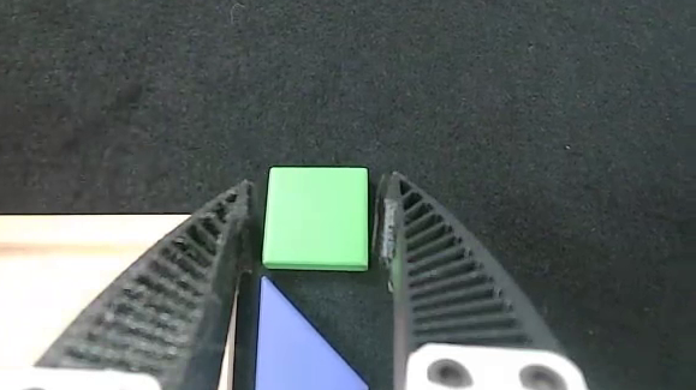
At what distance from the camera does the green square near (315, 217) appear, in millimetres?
approximately 186 millimetres
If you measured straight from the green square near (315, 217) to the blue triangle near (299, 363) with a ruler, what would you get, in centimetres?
approximately 4.6 centimetres
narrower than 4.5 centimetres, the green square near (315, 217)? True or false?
true
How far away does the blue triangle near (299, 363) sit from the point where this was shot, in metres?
approximately 0.171 metres
